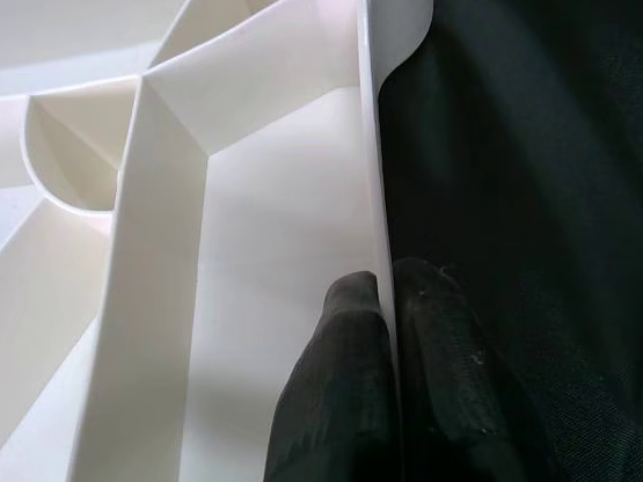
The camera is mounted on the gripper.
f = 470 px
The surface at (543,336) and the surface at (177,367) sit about three inches from each other.
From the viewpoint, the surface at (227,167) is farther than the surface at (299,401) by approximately four inches.
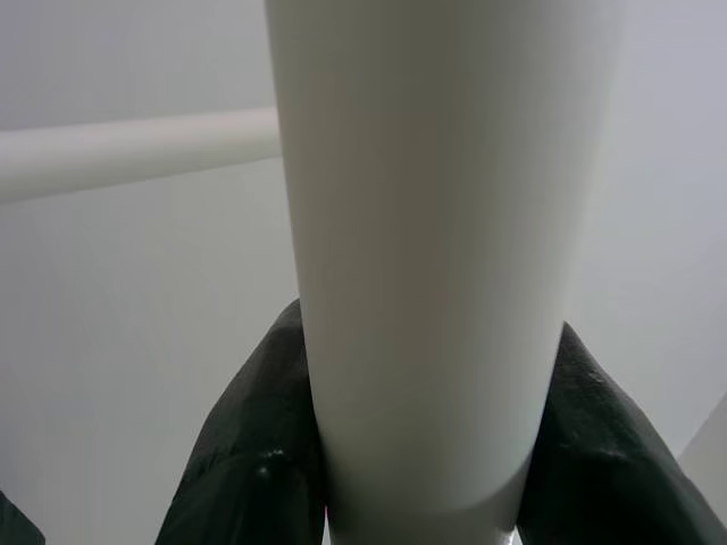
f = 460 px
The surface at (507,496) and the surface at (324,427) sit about one inch from each other.
